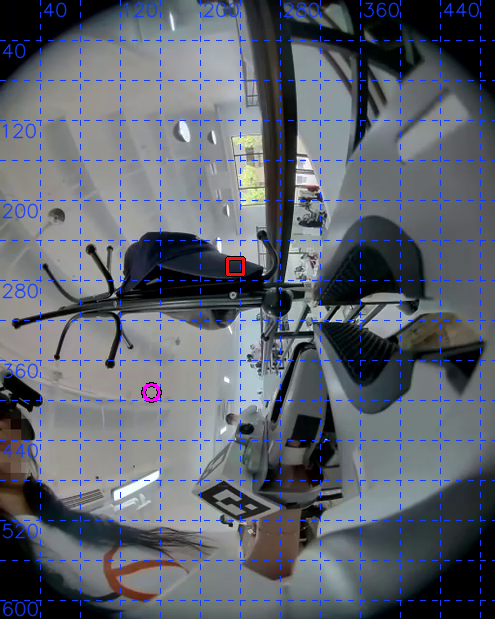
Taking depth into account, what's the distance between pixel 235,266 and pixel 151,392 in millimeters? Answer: Just about 3752 mm.
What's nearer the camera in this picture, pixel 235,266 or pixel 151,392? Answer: Pixel 235,266 is closer.
